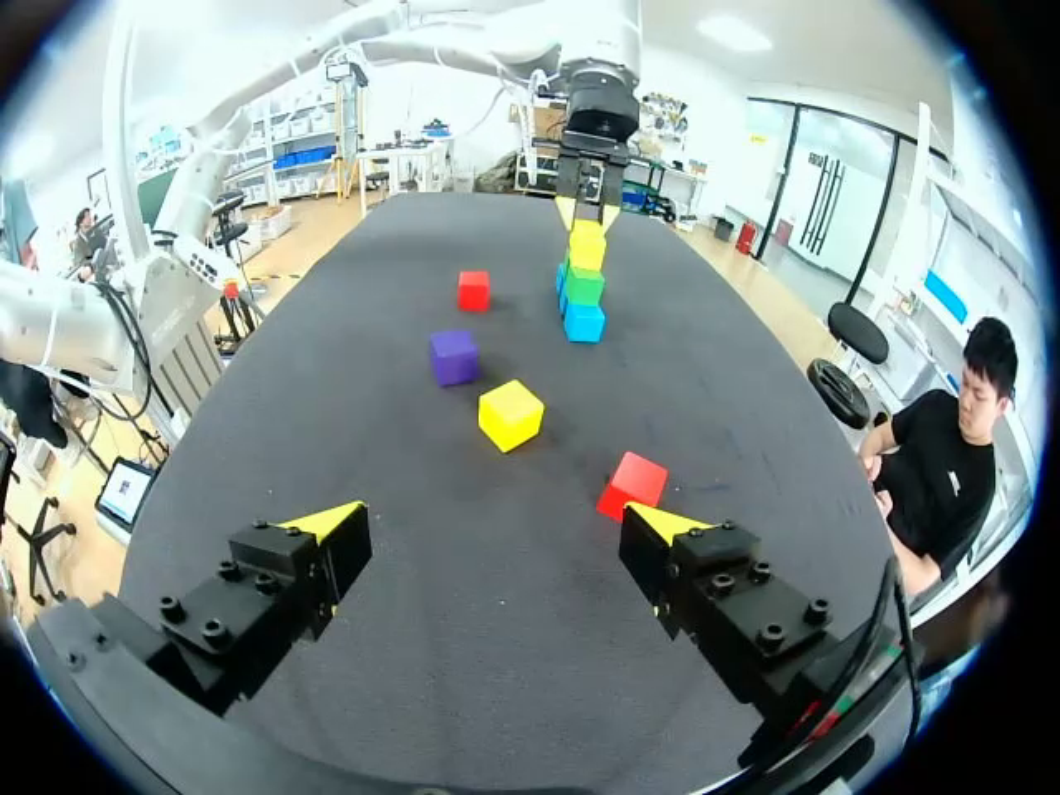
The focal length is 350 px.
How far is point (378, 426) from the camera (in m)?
0.236
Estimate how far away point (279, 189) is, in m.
3.429
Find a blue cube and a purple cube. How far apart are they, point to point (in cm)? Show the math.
Blue cube: at (583, 322), depth ~ 31.7 cm
Purple cube: at (454, 351), depth ~ 25.5 cm
Difference in the image plane ~ 11.5 cm
Depth difference = 31.7 - 25.5 = 6.2 cm
Distance = sqrt(difference in the image plane**2 + depth difference**2) = sqrt(11.5**2 + 6.2**2) = 13.1 cm
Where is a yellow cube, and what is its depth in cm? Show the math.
Location: (509, 409)
Edge pixels: (488, 393), (532, 436)
Apparent size = sqrt((532 - 488)**2 + (436 - 393)**2) = 62 px
Physical size ~ 4.1 cm
Distance from the camera = focal length * physical size / apparent size = 350 * 4.1 / 62 = 23.1 cm
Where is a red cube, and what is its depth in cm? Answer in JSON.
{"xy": [638, 481], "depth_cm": 18.5}
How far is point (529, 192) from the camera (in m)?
3.256
